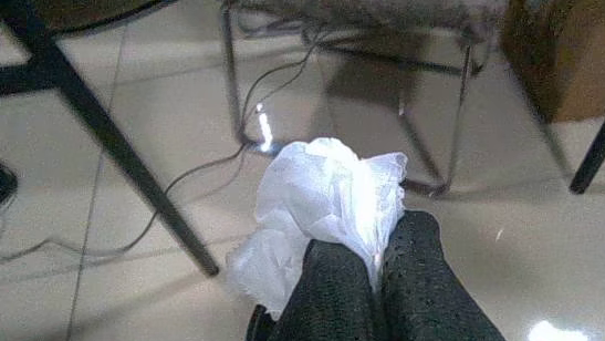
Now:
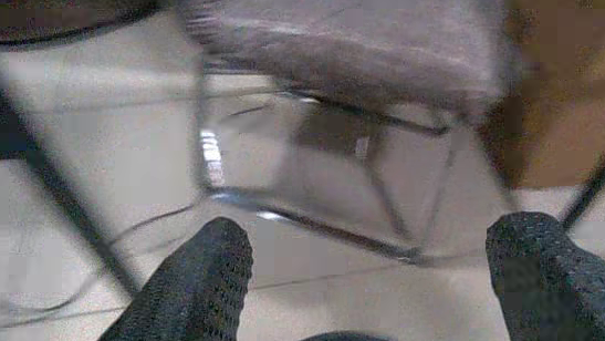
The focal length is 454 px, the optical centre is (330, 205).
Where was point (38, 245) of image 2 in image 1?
[104, 199]
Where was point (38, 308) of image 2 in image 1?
[107, 250]
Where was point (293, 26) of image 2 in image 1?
out of view
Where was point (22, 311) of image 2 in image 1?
[94, 253]
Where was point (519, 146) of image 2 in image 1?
[550, 78]
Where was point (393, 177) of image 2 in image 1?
[422, 119]
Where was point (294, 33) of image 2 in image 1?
out of view
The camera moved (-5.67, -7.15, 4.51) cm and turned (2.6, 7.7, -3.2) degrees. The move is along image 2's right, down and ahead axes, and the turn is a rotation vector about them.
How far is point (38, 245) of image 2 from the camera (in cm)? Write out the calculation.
Match in image 1: (104, 199)
Lens distortion: small
With the camera's turn undone = (104, 199) rotated by (-2.6, -7.7, 3.2) degrees = (22, 205)
Parallax in y = 205 - 245 = -40 px
Pixels from centre = 205 - 205 = 0 px
Depth = (focal length · move down - pixels from centre · move ahead) / parallax = (454 · (-7.15) - 0 · 4.51) / (-40) = (-3246.1 - 0) / (-40) = -3246.1 / (-40) = 81.2 cm
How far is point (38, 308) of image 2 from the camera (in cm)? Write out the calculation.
Match in image 1: (107, 250)
Lens distortion: small
With the camera's turn undone = (107, 250) rotated by (-2.6, -7.7, 3.2) degrees = (21, 260)
Parallax in y = 260 - 308 = -48 px
Pixels from centre = 260 - 205 = 55 px
Depth = (focal length · move down - pixels from centre · move ahead) / parallax = (454 · (-7.15) - 55 · 4.51) / (-48) = (-3246.1 - 248.05) / (-48) = -3494.15 / (-48) = 72.8 cm
